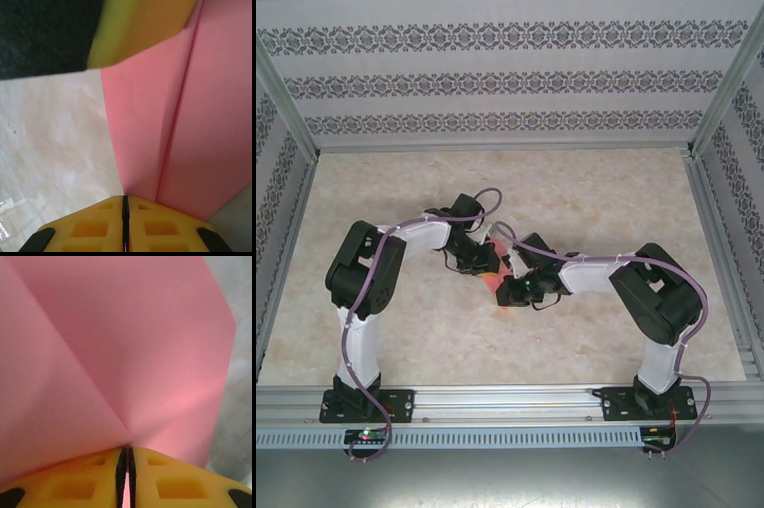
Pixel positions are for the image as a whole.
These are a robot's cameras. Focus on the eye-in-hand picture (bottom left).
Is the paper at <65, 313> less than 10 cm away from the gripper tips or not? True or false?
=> true
